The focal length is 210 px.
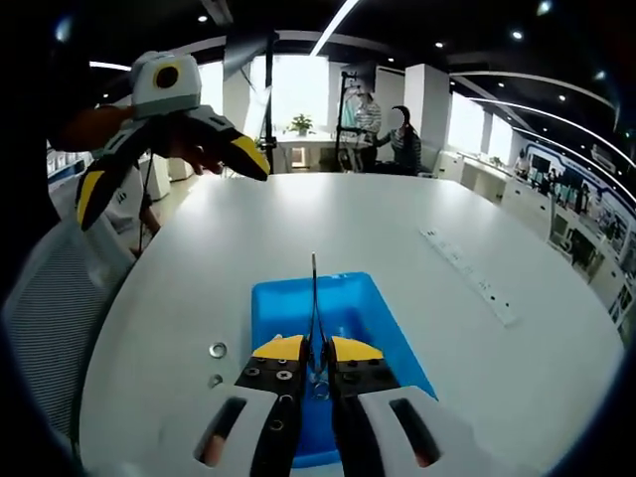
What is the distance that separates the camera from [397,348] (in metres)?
0.154

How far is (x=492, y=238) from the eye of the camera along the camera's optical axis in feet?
1.340

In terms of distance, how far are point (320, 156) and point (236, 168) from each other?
9.342 feet

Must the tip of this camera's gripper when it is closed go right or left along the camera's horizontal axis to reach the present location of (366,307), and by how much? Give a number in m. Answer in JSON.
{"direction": "right", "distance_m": 0.046}

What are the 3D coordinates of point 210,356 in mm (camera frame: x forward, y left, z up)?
(173, 113, -117)

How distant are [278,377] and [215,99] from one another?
186.25 inches

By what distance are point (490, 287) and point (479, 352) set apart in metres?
0.145

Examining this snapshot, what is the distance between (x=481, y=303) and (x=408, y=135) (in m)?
2.011

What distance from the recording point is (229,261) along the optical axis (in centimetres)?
30.7

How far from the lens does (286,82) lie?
3.010m

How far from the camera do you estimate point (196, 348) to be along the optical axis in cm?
17.7

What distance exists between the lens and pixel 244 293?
0.254 m

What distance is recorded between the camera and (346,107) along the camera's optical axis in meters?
1.638

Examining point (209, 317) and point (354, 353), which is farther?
point (209, 317)

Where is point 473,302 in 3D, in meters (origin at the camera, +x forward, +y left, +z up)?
(0.241, -0.229, -0.088)

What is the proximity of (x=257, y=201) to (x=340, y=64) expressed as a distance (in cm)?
432.1

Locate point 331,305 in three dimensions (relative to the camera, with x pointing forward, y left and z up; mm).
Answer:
(228, -13, -70)

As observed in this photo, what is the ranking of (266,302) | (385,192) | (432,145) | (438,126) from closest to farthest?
(266,302), (385,192), (432,145), (438,126)

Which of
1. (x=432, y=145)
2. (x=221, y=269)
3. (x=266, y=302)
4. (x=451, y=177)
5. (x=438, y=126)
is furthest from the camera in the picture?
(x=438, y=126)

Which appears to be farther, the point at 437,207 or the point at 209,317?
the point at 437,207

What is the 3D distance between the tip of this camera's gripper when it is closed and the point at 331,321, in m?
0.100

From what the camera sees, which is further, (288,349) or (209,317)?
(209,317)

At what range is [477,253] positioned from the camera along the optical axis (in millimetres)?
348

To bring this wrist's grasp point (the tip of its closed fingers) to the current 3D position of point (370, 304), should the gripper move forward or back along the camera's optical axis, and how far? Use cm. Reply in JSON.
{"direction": "forward", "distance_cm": 8.0}

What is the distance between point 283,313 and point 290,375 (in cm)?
15.3

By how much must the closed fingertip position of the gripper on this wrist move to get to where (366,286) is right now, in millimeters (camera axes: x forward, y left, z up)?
(91, -46, 15)

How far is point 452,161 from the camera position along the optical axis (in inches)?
100.81
